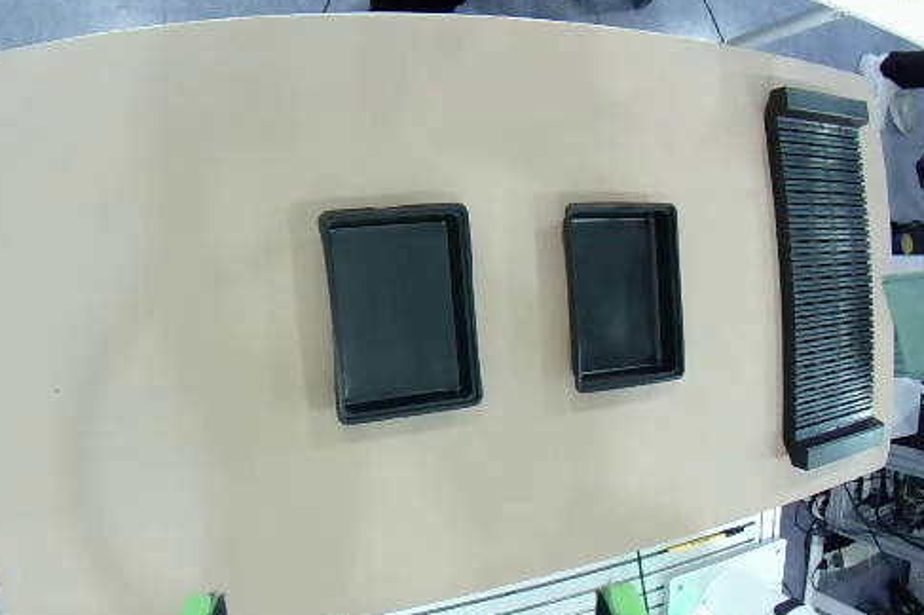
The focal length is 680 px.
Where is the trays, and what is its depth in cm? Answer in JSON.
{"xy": [403, 310], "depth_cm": 63.9}
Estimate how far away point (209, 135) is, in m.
0.565
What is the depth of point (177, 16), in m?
1.290
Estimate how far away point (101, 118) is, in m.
0.535
